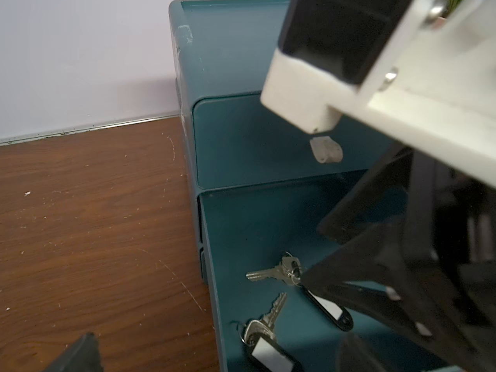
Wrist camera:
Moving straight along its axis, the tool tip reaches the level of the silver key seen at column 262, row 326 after 83 mm.
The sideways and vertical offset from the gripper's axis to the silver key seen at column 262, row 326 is 37 mm to the right and 103 mm down.
